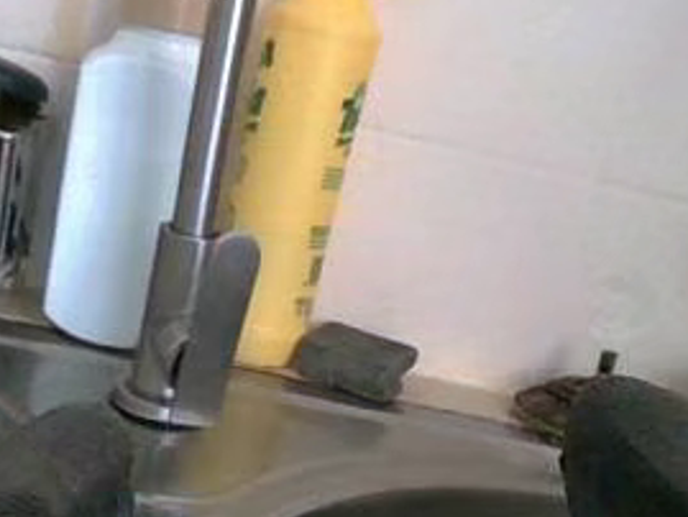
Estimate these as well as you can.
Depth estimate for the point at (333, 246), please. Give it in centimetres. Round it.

49 centimetres.

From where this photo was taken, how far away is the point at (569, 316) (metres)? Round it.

I'd say 0.52 metres.

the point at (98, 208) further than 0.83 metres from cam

No

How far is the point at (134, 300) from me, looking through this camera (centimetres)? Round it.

Around 42 centimetres.

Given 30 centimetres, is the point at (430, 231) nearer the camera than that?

No

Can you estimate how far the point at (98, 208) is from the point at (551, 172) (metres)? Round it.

0.22 metres

